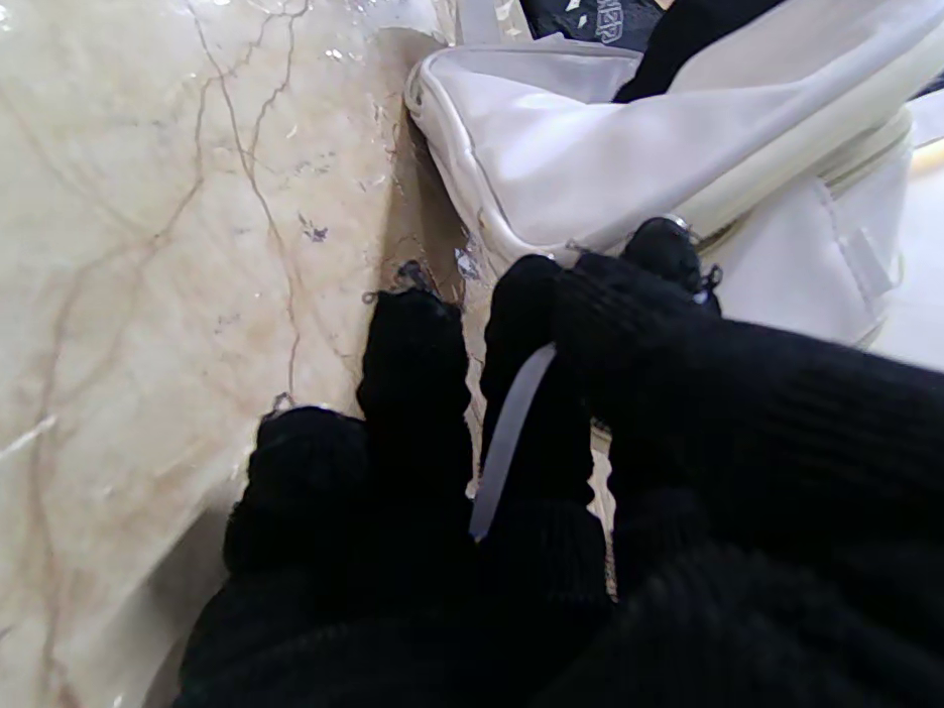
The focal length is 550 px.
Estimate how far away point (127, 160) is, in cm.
11.4
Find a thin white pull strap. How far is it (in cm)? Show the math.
Position in the image: (533, 371)
Edges: (471, 533), (541, 348)
Size in the image = sqrt((541 - 471)**2 + (533 - 348)**2) = 198 px
Real size ~ 3.6 cm
Depth = focal length * real size / size in the image = 550 * 3.6 / 198 = 10.0 cm
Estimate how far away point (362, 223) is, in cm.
20.0
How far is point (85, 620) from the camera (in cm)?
8.5
